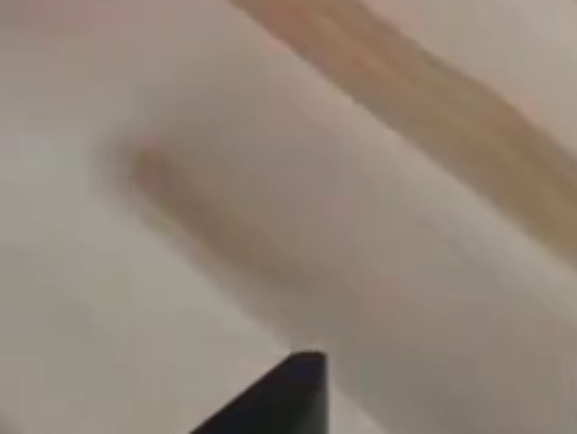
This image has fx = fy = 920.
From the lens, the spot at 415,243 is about 6.6 in away.
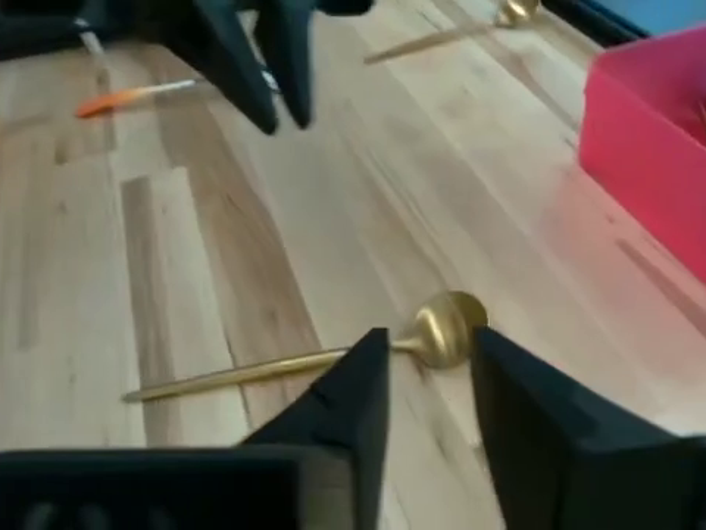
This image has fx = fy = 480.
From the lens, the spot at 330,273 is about 10.7 in away.
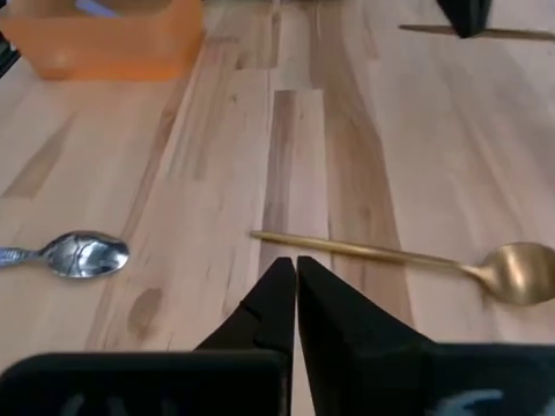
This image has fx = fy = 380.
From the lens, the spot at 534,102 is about 12.5 in away.
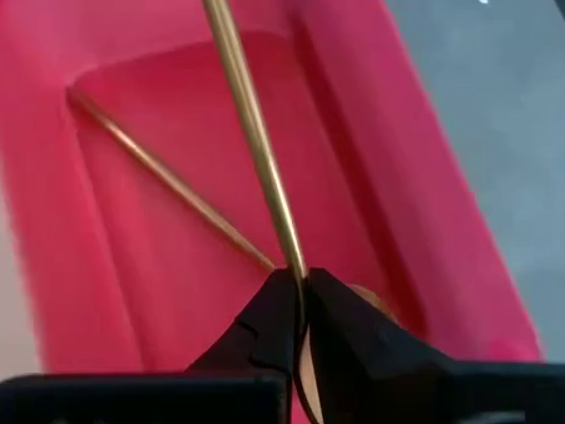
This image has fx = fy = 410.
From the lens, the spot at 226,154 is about 7.3 in away.
